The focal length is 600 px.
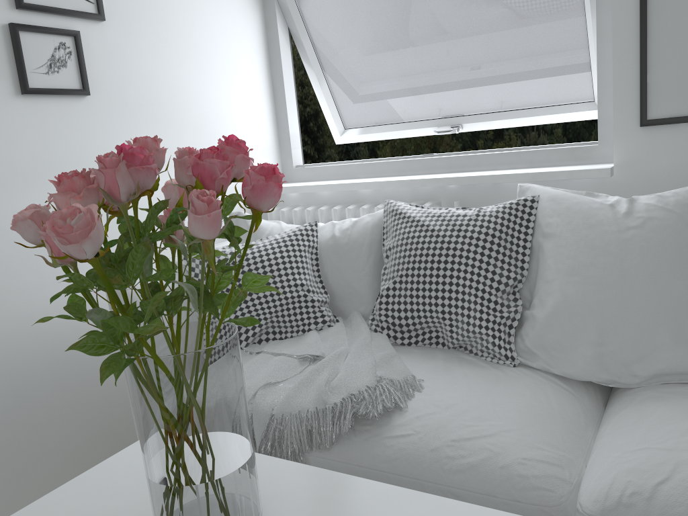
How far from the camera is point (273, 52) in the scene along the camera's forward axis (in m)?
2.65

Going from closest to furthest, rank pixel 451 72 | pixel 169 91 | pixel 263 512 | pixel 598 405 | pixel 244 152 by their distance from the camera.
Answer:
pixel 244 152 → pixel 263 512 → pixel 598 405 → pixel 169 91 → pixel 451 72

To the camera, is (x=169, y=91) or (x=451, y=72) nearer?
(x=169, y=91)

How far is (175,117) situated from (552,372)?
1.57 metres

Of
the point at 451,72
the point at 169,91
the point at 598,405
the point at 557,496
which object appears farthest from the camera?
the point at 451,72

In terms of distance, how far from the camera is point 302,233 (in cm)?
196

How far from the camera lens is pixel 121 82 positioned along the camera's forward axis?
78.5 inches

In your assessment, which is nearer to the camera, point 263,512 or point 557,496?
point 263,512

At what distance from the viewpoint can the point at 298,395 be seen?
4.82ft

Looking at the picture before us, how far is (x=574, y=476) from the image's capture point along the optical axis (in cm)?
121

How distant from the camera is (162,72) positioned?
2145 millimetres

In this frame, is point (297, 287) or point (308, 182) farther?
point (308, 182)

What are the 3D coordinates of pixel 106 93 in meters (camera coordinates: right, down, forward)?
(-0.78, -0.54, 1.95)

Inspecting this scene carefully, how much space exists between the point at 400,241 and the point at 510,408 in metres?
0.67

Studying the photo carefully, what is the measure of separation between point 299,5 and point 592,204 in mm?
1637

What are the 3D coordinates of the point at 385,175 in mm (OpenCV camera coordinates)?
(176, -345, 2495)

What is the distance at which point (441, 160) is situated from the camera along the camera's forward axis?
7.73ft

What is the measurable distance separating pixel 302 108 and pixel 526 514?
694 cm

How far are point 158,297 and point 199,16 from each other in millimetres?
1899

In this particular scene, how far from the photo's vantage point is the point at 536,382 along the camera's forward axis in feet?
4.88

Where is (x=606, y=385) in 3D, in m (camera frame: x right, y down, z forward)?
(0.66, 0.32, 1.50)

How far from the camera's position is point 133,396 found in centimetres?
84

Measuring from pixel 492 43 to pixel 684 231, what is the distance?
1243 millimetres
